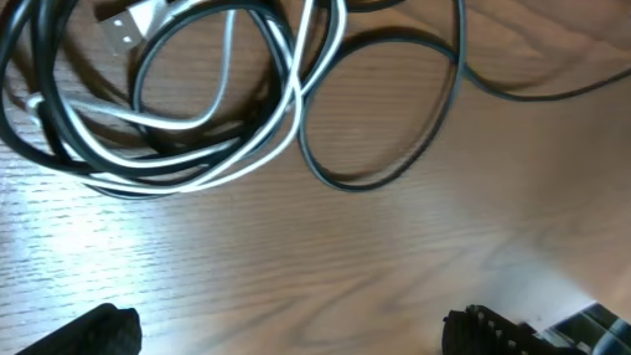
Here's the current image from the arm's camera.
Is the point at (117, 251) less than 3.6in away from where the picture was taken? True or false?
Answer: False.
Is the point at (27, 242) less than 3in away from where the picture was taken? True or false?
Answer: False.
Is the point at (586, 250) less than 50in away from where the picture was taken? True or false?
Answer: True.
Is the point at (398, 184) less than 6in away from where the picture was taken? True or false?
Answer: False.
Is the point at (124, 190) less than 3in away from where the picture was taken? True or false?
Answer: False.
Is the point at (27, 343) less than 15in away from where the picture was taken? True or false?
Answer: True.
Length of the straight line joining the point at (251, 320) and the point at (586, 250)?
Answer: ~22.8in.
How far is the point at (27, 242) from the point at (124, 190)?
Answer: ~1.8in.
